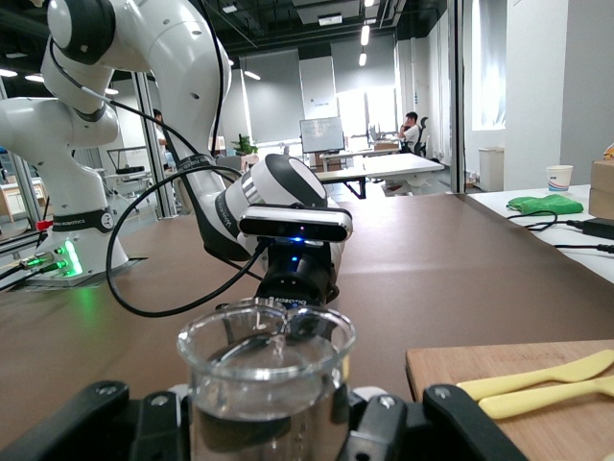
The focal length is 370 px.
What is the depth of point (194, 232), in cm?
120.4
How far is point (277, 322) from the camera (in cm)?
14.7
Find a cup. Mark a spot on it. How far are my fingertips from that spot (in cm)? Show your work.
Where the fingertips would meet: pixel (285, 367), depth ≈ 16.4 cm
Cup: pixel (267, 364), depth ≈ 12.1 cm
Forward = object depth − fingertip depth = 12.1 − 16.4 = -4.3 cm
Right of the fingertips ≈ -0.3 cm
Down from the fingertips ≈ -1.6 cm
Distance = √(forward² + right² + down²) = √((-4.3)² + (-0.3)² + (-1.6)²) = 4.6 cm
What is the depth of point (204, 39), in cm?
48.3
